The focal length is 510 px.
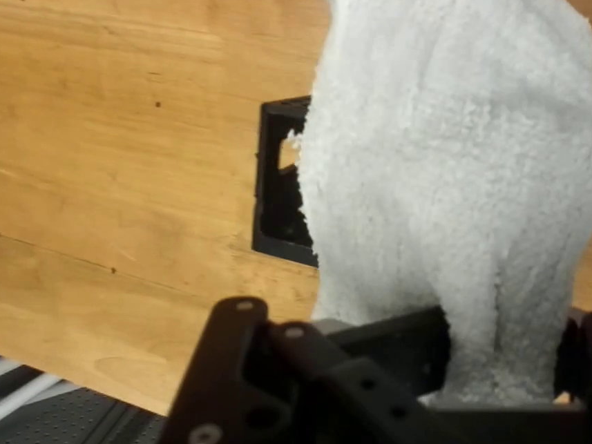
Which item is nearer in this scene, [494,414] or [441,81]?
[494,414]

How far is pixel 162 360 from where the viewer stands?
1.700 ft

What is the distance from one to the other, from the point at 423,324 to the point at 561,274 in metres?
0.04

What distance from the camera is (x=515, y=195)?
0.401 feet

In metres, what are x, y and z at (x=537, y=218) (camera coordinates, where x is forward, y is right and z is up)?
(0.122, 0.061, 0.001)

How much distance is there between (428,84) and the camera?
132 mm

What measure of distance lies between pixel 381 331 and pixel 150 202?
1.242ft

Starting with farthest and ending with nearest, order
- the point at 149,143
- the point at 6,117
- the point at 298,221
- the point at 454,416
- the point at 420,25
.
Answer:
the point at 6,117
the point at 149,143
the point at 298,221
the point at 420,25
the point at 454,416

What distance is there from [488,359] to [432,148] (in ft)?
0.18

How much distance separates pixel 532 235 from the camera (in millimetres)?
122

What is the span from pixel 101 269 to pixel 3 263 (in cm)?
12.1

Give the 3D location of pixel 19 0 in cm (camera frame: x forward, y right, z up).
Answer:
(45.1, -22.8, 18.5)

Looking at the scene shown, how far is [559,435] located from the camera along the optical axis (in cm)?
8.3

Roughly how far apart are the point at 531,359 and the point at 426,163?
0.06 m

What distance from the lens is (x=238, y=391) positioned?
0.10 m

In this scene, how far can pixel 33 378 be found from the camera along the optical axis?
1.15m

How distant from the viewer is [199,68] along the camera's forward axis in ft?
1.33

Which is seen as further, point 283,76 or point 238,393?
point 283,76

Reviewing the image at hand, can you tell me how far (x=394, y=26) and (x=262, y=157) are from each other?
0.13 m

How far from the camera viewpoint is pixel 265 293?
449 millimetres

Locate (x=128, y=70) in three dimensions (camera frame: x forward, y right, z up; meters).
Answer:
(0.431, -0.135, 0.124)

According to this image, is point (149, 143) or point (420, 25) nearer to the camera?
point (420, 25)

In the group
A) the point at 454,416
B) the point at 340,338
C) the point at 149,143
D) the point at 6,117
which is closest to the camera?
the point at 454,416
